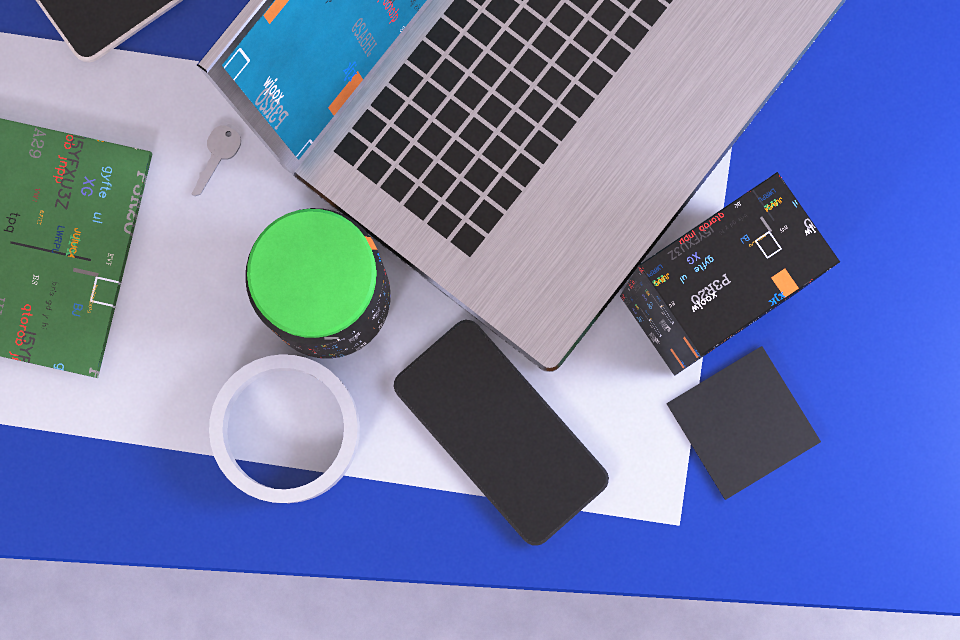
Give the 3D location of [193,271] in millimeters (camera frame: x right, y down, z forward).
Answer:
(-184, -31, 1265)

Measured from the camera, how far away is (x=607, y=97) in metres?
1.264

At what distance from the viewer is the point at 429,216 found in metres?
1.256

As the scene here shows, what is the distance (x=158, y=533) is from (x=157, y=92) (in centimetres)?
28.4

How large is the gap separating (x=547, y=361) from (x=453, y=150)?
14.8cm

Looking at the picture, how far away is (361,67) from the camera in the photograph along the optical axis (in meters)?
1.242

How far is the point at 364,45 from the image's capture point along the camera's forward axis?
4.017ft

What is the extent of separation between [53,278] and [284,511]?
209 millimetres

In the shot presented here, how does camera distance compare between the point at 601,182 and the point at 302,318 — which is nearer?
the point at 302,318

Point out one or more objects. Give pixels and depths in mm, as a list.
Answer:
- jar [318, 283]: 1135 mm
- key [218, 153]: 1269 mm

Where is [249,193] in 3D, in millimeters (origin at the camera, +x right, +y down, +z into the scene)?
(-149, -82, 1270)

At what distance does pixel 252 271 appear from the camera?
113.6 centimetres

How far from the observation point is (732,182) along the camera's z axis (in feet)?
4.173

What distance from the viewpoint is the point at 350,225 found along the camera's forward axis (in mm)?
1138

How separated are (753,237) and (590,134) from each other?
18.9 cm

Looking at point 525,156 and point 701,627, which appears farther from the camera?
point 701,627

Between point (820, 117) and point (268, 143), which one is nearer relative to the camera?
point (268, 143)

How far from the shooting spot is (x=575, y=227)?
125.5 centimetres
